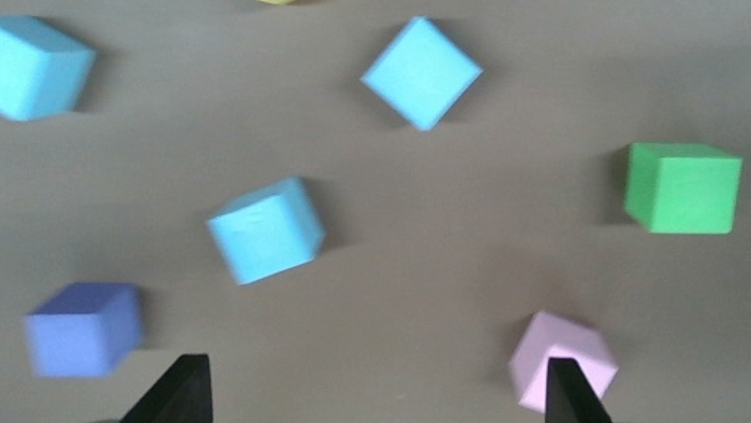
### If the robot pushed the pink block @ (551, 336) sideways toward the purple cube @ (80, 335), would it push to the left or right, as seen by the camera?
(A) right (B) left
(B) left

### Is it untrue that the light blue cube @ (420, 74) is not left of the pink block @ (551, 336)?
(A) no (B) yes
(B) yes

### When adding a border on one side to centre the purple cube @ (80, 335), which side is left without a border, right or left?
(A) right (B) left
(A) right

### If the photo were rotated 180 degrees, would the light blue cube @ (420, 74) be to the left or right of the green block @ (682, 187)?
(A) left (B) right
(B) right

